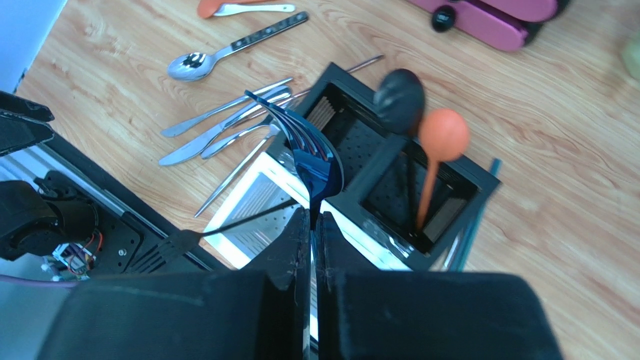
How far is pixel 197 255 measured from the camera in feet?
1.555

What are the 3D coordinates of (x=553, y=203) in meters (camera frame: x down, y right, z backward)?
(0.029, 0.285, -0.382)

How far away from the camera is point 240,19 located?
0.466 metres

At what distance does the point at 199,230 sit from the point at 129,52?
0.301m

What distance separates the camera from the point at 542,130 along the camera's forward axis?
0.386 m

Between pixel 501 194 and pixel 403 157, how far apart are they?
12.8 cm

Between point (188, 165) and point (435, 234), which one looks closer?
point (435, 234)

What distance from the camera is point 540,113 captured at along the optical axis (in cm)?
38.7

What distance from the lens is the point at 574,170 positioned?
379 mm

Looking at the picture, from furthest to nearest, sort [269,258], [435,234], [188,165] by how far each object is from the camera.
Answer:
[188,165]
[435,234]
[269,258]

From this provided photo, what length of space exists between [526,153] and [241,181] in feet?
1.112

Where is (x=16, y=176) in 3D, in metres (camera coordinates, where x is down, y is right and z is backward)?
(-0.004, -0.503, -0.536)

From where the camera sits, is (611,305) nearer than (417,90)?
No

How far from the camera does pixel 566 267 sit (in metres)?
0.378

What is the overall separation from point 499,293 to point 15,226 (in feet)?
1.613

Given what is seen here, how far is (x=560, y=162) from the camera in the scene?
38.2 cm

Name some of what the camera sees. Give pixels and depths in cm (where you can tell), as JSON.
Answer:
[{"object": "caddy", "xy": [480, 180], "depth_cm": 27.7}, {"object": "fork", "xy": [304, 153]}]

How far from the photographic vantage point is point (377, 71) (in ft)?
1.399
